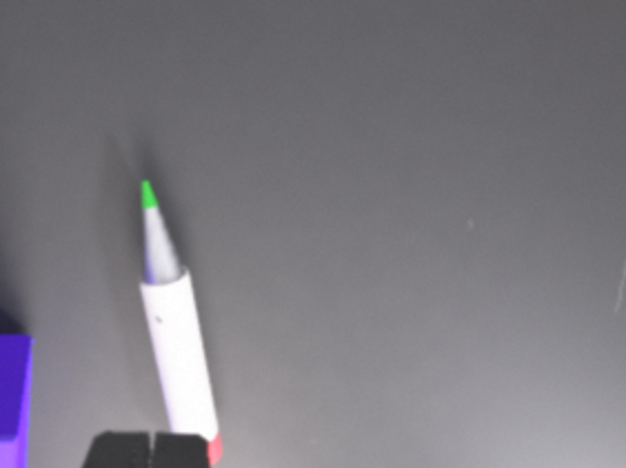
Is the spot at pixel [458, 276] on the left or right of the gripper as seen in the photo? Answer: Right for the spot at pixel [458, 276].
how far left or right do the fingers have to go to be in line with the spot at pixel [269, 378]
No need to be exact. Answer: 0.02 m right.
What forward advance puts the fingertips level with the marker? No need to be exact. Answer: About 0.08 m.
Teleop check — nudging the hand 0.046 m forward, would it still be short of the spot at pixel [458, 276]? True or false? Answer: true
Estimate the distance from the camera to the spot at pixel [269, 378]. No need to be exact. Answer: Approximately 0.25 m.
